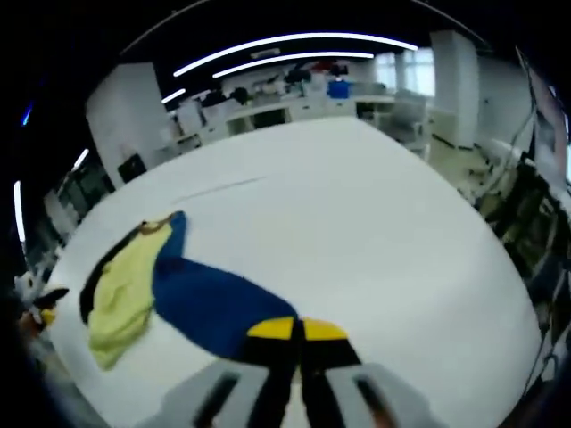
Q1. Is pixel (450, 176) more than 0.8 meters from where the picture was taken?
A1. yes

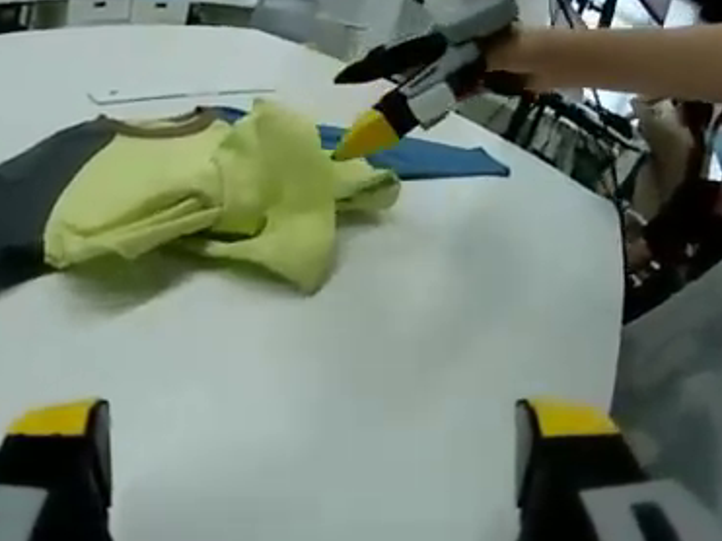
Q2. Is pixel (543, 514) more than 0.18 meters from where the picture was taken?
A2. no

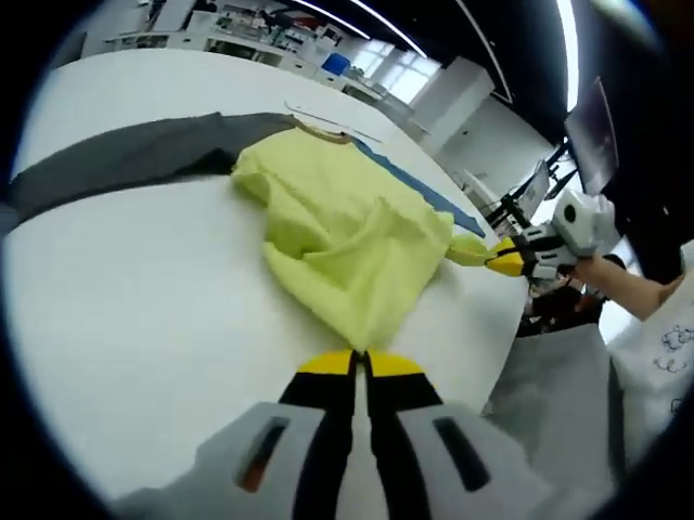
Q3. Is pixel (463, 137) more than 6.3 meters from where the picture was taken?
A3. no

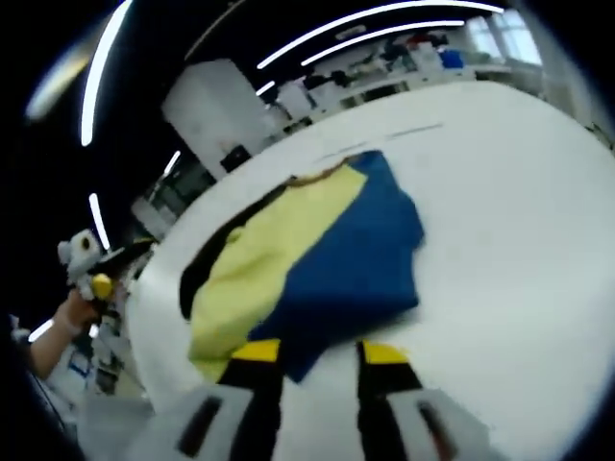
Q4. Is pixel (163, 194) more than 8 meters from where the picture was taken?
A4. no

